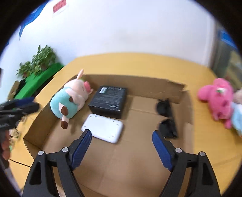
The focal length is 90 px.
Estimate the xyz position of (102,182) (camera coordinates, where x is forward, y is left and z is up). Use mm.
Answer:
(163, 45, -189)

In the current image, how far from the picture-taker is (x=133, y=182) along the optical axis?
0.16 metres

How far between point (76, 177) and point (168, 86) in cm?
40.0

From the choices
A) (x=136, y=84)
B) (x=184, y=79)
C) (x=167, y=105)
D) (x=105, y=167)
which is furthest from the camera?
(x=184, y=79)

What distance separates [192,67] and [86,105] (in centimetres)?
73.3

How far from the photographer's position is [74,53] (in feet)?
2.79

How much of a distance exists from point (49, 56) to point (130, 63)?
3.316 ft

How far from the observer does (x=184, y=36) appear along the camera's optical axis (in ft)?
1.54

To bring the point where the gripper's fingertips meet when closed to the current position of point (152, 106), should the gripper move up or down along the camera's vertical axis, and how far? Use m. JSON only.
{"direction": "up", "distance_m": 0.030}

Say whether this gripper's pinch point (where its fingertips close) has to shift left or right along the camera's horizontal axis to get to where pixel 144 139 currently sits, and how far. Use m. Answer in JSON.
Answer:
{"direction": "right", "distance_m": 0.062}

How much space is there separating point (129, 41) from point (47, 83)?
3.510 ft

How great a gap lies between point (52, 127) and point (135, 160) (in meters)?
0.32

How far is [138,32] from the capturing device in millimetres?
582

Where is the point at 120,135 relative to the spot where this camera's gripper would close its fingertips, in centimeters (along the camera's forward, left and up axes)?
(11.7, 0.4, -5.0)

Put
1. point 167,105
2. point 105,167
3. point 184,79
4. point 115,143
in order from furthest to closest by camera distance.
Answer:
point 184,79, point 167,105, point 115,143, point 105,167

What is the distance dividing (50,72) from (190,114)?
4.421 feet

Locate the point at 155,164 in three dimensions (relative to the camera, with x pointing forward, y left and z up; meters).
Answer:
(0.182, -0.084, -0.146)

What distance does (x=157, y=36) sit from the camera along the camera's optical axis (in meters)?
0.56

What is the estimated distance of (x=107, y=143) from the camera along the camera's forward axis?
0.23 metres

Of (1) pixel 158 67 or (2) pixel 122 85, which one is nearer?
(2) pixel 122 85

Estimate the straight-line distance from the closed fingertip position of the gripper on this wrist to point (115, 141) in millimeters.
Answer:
114

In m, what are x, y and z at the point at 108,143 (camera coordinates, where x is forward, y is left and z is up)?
(0.235, 0.033, -0.105)

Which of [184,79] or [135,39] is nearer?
[184,79]

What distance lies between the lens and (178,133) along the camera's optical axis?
8.87 inches

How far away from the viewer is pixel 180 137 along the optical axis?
0.21m

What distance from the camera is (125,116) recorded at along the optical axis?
0.947ft

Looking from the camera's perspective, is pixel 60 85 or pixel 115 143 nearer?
pixel 115 143
